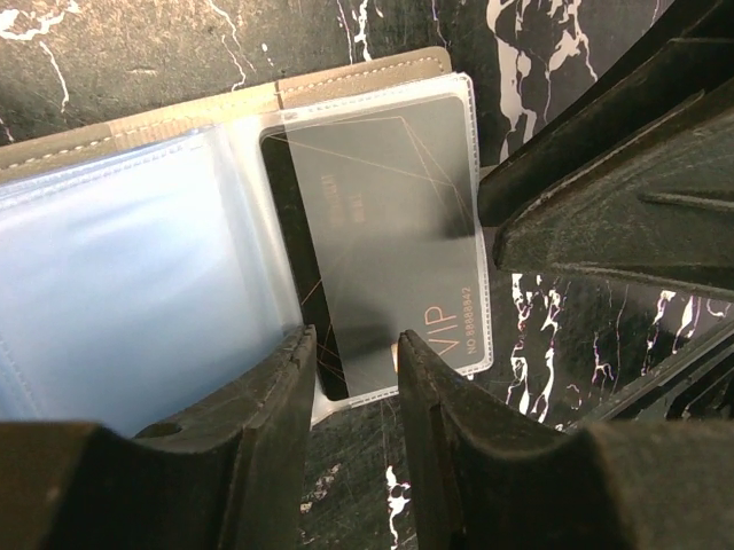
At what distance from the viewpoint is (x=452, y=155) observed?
15.0 cm

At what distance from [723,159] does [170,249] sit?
12.7 centimetres

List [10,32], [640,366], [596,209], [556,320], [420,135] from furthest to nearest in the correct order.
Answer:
[640,366] > [556,320] > [420,135] > [596,209] > [10,32]

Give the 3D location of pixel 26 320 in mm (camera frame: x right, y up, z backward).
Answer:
(-70, -9, -100)

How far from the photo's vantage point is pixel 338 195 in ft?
0.448

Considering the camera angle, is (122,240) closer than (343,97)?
Yes

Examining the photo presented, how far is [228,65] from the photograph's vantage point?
120 millimetres

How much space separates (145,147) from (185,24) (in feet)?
0.097

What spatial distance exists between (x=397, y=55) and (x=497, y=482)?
131 millimetres

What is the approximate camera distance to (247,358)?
0.443 ft

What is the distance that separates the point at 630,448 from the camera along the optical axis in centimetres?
3.3

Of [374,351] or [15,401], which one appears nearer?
[15,401]

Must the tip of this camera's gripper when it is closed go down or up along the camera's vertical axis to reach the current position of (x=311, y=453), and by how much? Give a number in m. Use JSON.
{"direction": "down", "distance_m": 0.041}

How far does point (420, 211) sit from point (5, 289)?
0.105m

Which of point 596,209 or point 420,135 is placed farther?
point 420,135

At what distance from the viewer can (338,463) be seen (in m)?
0.176

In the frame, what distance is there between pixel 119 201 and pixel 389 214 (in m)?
0.071

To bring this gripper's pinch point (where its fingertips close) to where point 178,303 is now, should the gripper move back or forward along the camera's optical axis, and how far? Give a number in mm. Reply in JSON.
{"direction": "back", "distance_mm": 29}

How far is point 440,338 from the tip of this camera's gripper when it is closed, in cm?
3.5

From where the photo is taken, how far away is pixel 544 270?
127 mm

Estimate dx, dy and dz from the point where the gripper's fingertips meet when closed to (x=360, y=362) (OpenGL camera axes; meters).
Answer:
(0.002, -0.008, -0.006)

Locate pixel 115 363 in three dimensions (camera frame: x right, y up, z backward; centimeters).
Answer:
(-5.8, -2.1, -11.4)

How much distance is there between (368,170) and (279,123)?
1.09 inches

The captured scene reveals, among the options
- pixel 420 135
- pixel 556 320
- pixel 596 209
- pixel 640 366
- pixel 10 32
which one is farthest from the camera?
pixel 640 366

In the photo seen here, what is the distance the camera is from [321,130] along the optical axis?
0.130 m

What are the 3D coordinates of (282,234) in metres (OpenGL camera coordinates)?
(-0.023, 0.011, -0.134)

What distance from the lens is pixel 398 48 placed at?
146 millimetres
